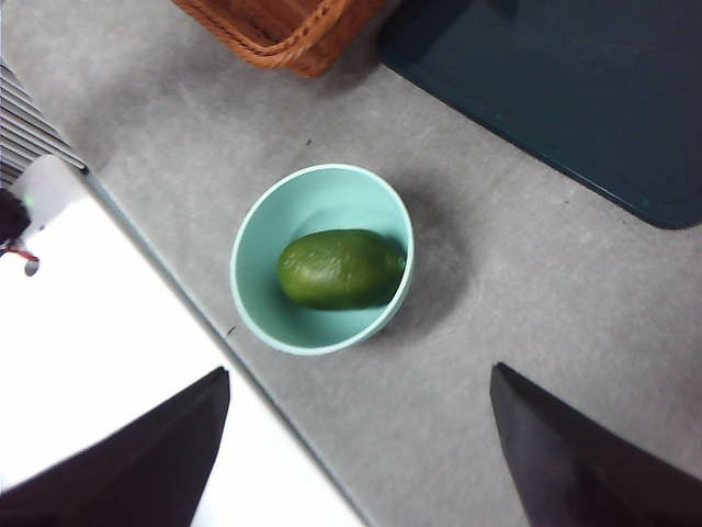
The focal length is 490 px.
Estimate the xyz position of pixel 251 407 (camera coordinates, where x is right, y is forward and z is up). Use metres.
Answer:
(-0.076, 0.347, -0.102)

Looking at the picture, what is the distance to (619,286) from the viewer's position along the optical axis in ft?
0.95

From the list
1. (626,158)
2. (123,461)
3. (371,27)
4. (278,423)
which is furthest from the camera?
(371,27)

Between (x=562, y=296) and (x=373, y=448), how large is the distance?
14.9 centimetres

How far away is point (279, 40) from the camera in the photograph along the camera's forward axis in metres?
0.43

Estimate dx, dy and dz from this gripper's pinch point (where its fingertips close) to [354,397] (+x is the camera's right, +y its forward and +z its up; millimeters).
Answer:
(-4, 202, -60)

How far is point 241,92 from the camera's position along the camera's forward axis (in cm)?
43.5

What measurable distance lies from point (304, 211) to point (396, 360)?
119 millimetres

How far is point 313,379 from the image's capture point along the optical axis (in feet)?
1.11

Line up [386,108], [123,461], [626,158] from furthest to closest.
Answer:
[386,108], [626,158], [123,461]

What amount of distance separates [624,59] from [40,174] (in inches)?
20.31

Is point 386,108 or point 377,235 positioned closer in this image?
point 377,235

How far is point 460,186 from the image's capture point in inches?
13.47

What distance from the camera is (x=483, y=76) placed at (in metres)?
0.35

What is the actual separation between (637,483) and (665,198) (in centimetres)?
26.9

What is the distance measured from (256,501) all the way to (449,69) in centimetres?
33.0

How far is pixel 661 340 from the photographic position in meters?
0.28

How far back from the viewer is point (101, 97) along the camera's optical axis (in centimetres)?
49.6

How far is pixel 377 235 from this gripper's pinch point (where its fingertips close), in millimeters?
196

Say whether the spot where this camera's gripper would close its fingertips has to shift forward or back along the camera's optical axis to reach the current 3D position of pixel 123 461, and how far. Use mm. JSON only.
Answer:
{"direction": "back", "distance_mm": 44}

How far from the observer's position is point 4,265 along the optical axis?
0.47 m

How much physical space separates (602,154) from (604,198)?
28 millimetres

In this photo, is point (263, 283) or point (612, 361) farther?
point (263, 283)

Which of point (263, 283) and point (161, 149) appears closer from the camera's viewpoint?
point (263, 283)

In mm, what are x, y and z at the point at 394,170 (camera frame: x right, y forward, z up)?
(25, 363, 67)

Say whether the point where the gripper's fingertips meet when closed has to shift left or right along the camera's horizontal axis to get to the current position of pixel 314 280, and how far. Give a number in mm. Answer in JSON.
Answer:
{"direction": "left", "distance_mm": 29}

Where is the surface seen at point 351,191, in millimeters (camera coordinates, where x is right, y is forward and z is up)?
(-5, 329, 47)
